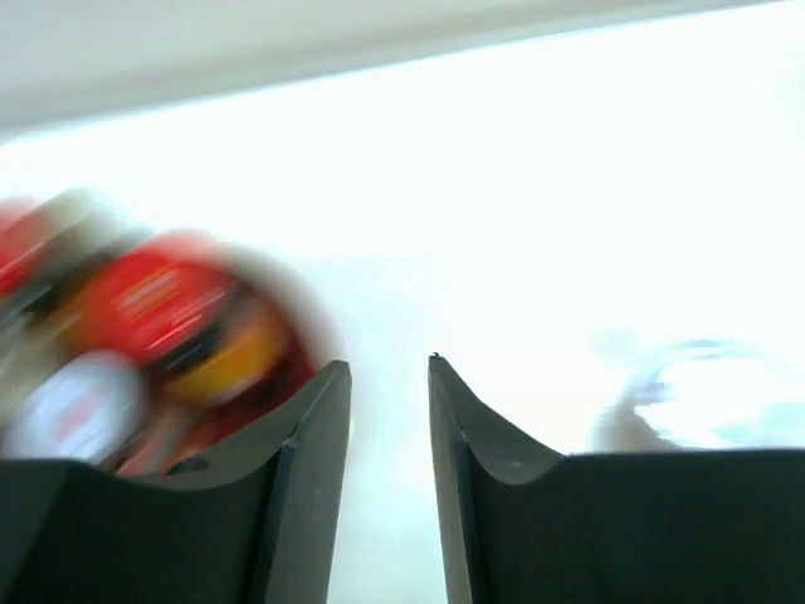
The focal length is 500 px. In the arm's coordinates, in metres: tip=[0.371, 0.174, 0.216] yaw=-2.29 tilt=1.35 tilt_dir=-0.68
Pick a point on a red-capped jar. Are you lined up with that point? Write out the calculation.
Red-capped jar: at (164, 302)
Where the gripper would land if lowered vertically: (451, 472)
Offset right in the picture ~ -0.124 m
Offset up in the picture ~ 0.061 m
Picture right, in the arm's axes = (cos(yaw), sin(yaw)) = (cos(-2.29), sin(-2.29)) = (-0.659, -0.752)
Picture up, in the arm's axes = (-sin(yaw), cos(yaw)) = (0.752, -0.659)
Move = offset right * picture right + offset up * picture up = -0.124 * (-0.659, -0.752) + 0.061 * (0.752, -0.659) = (0.128, 0.053) m
New position = tip + move = (0.371, 0.174) + (0.128, 0.053) = (0.499, 0.227) m
Length of the move = sqrt(0.128**2 + 0.053**2) = 0.139 m
Lined up (within 0.02 m)? 0.139 >= 0.02, so no
